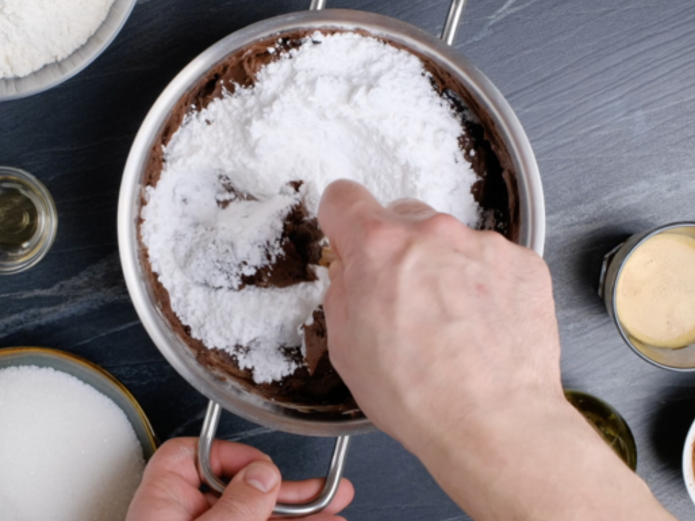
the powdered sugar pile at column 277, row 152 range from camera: 406 millimeters
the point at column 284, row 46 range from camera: 414 millimeters
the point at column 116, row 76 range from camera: 468 millimeters
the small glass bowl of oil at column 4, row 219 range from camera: 474 millimeters
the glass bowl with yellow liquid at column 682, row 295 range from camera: 462 millimeters
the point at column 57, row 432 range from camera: 458 millimeters
